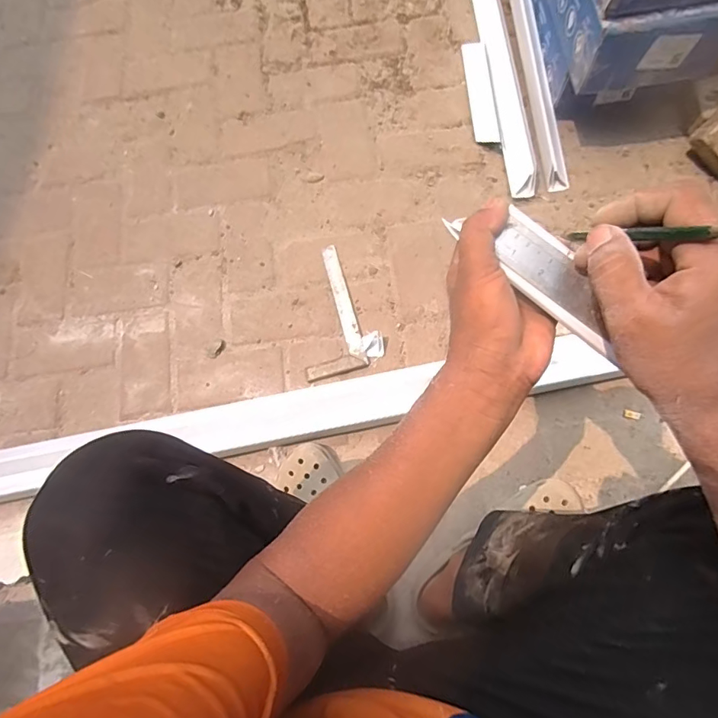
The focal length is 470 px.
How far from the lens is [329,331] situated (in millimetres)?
859

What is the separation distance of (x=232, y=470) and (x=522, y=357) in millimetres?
251

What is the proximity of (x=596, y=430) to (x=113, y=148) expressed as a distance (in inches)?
44.92

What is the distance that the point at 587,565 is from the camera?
40.7cm

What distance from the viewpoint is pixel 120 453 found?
34.9cm

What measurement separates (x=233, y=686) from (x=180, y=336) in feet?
2.353

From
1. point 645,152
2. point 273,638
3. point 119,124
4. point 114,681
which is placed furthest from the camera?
point 119,124

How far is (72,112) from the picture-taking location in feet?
3.725

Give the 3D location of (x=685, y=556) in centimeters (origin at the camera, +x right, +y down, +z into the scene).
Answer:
(23.9, 14.4, 33.2)

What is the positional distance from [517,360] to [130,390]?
0.735 metres

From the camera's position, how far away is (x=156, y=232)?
0.964m

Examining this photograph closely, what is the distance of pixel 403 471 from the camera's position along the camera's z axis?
13.23 inches

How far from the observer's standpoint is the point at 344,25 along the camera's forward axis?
1.131m

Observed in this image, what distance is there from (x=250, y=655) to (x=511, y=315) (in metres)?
0.267

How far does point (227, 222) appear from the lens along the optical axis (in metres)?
0.965

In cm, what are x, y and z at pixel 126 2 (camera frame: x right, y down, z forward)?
(-60.5, -92.6, 125.1)

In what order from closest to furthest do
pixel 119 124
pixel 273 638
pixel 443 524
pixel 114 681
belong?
1. pixel 114 681
2. pixel 273 638
3. pixel 443 524
4. pixel 119 124

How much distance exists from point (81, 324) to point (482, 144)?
0.873 m

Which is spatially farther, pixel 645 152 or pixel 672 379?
pixel 645 152

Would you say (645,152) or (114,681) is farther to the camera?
(645,152)

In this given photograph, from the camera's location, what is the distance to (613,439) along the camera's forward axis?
762mm

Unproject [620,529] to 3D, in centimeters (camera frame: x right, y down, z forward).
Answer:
(22.5, 14.7, 39.2)

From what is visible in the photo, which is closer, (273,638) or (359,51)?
(273,638)
